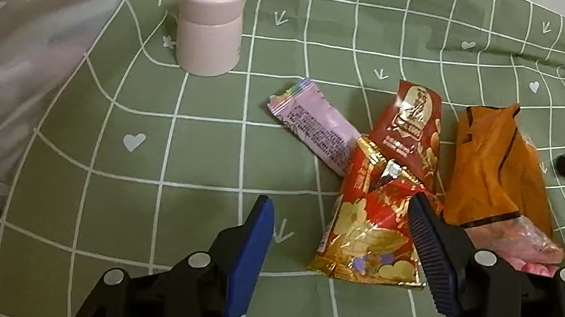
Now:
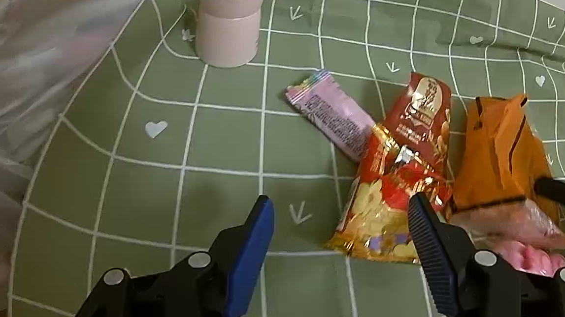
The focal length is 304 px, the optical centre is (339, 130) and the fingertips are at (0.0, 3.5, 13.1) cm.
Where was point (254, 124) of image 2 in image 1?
[234, 136]
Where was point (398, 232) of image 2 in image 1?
[383, 252]
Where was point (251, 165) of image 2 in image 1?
[231, 180]
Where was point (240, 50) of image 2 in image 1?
[221, 58]
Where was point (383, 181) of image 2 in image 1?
[368, 199]
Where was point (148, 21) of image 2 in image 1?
[125, 29]
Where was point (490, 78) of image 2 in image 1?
[483, 85]
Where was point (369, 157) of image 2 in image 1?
[354, 173]
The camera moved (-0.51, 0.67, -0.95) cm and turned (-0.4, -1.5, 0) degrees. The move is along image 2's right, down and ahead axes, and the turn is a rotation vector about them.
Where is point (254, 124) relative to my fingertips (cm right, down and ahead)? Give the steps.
Same point in image 1: (234, 136)
Lens distortion: too large to triangulate
Depth by eye ≈ 19.5 cm
Right of the camera = (x - centre x) * depth / focal length = (254 - 339) * 19.5 / 304 = -5.5 cm
Down from the camera = (y - centre y) * depth / focal length = (124 - 130) * 19.5 / 304 = -0.4 cm
Offset = (right, down, depth) - fingertips = (-5.5, -0.4, 19.5) - (0.0, 3.5, 13.1) = (-5.5, -3.9, 6.4) cm
Would the fingertips close on that exact spot? no
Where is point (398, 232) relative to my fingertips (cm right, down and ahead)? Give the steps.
Same point in image 1: (383, 252)
Lens distortion: too large to triangulate
Depth by eye ≈ 15.2 cm
Right of the camera ≈ 3.1 cm
Down from the camera ≈ 5.4 cm
Offset = (right, down, depth) - fingertips = (3.1, 5.4, 15.2) - (0.0, 3.5, 13.1) = (3.1, 1.9, 2.1) cm
Would the fingertips close on that exact spot? no
